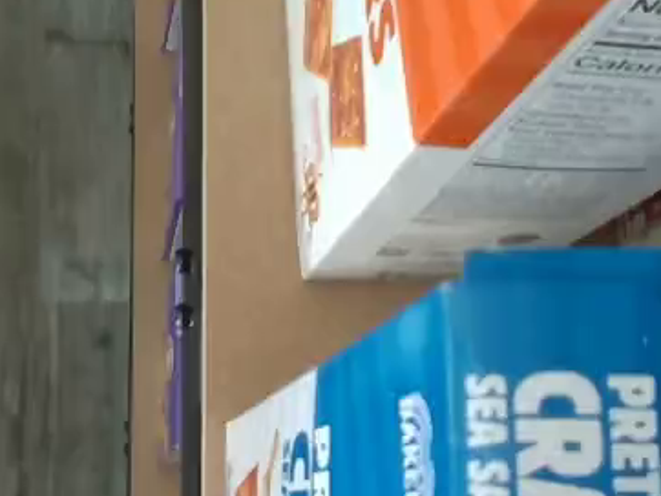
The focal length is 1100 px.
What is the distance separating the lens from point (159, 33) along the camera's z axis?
3.528 ft

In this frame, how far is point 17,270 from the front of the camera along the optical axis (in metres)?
1.053

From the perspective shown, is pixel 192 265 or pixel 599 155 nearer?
pixel 599 155

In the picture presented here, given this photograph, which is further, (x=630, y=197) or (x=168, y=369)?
(x=168, y=369)

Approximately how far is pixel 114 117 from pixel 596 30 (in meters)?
0.977

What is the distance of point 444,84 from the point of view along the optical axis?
0.208m

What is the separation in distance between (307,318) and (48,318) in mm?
745

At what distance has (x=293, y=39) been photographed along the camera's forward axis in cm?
35.6

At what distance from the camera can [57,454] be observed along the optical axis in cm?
101.5

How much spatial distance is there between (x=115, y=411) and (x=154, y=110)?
285 millimetres

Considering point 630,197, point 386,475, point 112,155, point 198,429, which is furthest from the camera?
point 112,155

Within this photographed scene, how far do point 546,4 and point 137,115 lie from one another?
91.5 cm

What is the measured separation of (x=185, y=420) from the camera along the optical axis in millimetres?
394

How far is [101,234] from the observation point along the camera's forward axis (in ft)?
3.540

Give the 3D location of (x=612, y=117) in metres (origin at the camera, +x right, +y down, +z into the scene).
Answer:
(0.055, -0.025, 0.213)

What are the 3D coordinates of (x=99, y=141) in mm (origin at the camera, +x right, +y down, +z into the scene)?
(-227, -105, 1103)

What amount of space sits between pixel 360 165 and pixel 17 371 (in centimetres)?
82.3

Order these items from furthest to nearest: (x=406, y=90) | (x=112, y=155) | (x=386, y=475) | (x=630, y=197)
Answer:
(x=112, y=155) → (x=630, y=197) → (x=406, y=90) → (x=386, y=475)

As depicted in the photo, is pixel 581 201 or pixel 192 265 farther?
pixel 192 265

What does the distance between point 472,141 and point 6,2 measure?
98.7cm

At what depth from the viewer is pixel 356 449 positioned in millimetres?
170

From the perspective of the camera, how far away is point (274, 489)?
24.0cm

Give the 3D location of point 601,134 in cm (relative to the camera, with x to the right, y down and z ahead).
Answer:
(5.5, -2.3, 22.2)
